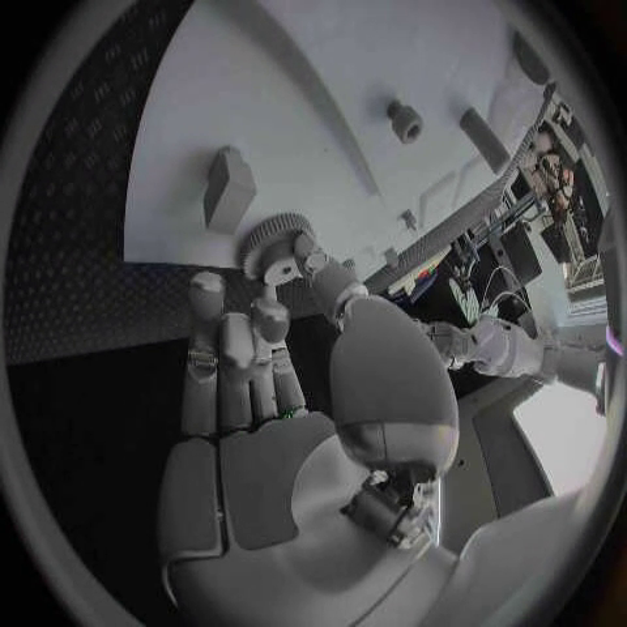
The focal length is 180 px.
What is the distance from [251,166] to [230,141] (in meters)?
0.016

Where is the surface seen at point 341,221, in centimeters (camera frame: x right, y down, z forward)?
(2.9, -6.4, 14.4)

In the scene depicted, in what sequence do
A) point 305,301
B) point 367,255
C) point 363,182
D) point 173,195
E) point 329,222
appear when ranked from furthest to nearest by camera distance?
point 305,301, point 367,255, point 329,222, point 363,182, point 173,195

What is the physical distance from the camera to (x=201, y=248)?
9.8 centimetres

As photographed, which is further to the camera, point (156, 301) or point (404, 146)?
point (156, 301)

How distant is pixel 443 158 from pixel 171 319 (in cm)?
28.6

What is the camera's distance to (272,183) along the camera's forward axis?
85 mm

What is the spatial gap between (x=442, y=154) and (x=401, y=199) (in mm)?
55

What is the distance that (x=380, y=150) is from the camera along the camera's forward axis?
0.079 m

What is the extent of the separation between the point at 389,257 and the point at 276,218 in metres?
0.220

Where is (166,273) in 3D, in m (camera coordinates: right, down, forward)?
(-0.102, -0.022, 0.101)

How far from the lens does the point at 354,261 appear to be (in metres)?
0.245

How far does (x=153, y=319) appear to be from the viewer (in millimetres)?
126

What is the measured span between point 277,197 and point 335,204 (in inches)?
1.88

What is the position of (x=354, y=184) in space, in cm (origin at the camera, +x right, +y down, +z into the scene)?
(3.3, -7.3, 11.1)

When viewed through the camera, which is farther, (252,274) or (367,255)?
(367,255)

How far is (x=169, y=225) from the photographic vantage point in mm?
71

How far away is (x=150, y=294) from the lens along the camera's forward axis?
0.104 metres

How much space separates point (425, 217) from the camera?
199 millimetres

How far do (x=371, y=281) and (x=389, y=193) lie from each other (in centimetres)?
32.2

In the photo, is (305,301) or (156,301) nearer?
(156,301)

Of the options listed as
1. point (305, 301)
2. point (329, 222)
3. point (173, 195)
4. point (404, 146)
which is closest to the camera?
point (173, 195)

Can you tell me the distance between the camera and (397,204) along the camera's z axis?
6.12 inches
